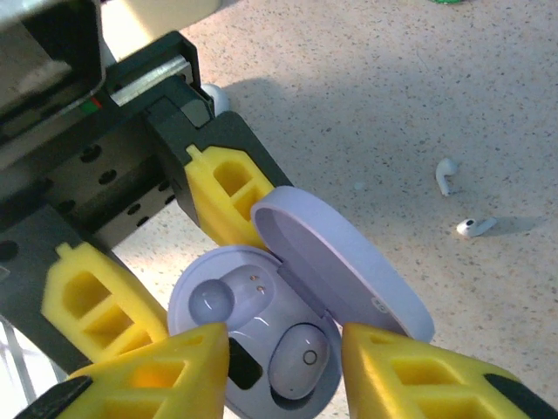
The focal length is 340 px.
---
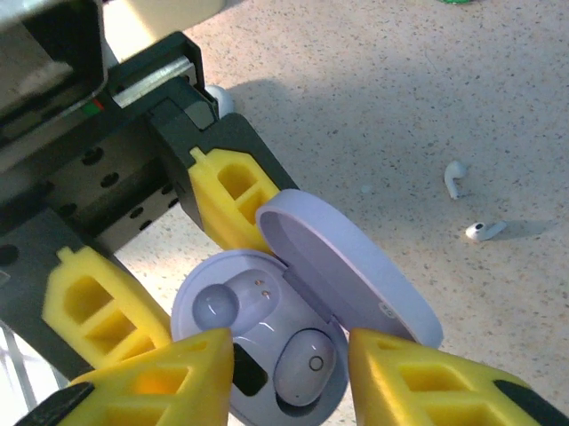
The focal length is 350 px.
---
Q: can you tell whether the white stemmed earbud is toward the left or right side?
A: Right
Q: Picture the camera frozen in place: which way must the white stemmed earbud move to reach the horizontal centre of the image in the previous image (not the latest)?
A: Left
